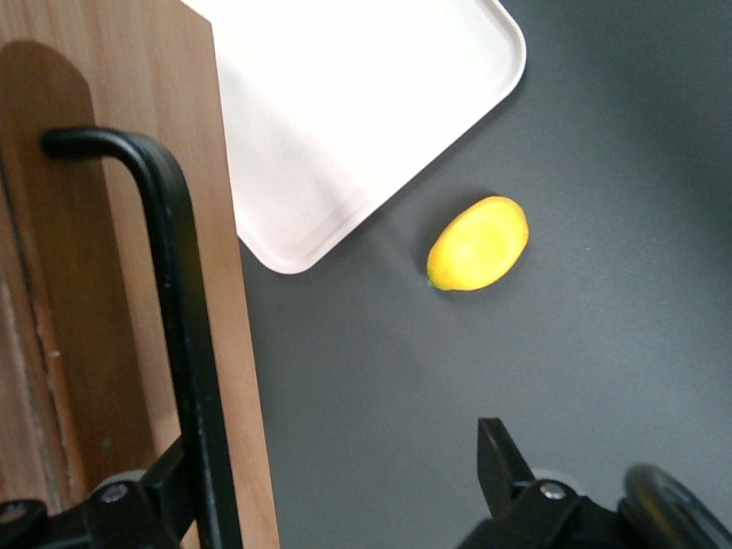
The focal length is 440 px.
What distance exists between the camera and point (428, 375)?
388 mm

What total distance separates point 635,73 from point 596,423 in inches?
10.93

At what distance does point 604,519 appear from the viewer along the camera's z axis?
9.3 cm

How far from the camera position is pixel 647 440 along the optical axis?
1.203 feet

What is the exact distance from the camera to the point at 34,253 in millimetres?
113

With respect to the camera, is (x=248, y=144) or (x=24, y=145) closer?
(x=24, y=145)

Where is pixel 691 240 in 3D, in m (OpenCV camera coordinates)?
(0.243, -0.026, 0.331)

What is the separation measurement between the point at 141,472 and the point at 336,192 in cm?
26.5

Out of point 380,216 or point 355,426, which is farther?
point 355,426

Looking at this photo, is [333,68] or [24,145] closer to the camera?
[24,145]

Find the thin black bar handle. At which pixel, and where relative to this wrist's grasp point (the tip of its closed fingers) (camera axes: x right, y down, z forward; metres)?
[183, 309], offset (-0.037, -0.045, -0.047)

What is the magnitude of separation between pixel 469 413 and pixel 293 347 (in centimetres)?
16.8

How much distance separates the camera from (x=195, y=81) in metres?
0.196

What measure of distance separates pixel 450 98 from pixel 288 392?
29.3 centimetres

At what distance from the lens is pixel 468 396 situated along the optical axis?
0.385 m

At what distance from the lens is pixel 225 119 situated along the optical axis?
1.210 ft

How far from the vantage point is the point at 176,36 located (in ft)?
0.604

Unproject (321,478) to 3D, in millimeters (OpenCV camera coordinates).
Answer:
(-48, 199, 427)
